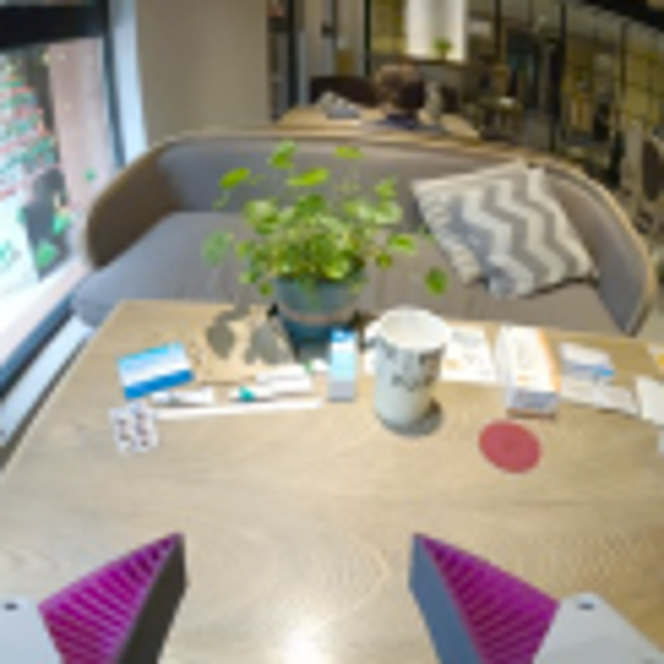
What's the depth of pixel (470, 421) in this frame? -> Approximately 634 mm.
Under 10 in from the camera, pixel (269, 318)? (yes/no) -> No
